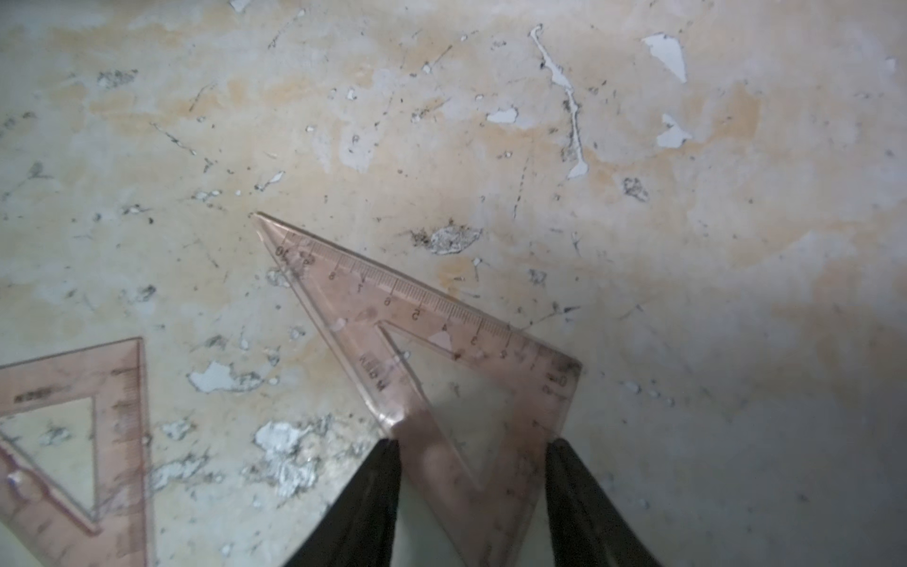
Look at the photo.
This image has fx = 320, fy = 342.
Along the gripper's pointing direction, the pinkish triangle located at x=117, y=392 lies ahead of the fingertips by 1cm.
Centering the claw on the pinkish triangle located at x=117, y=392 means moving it 11cm to the left and 1cm up.
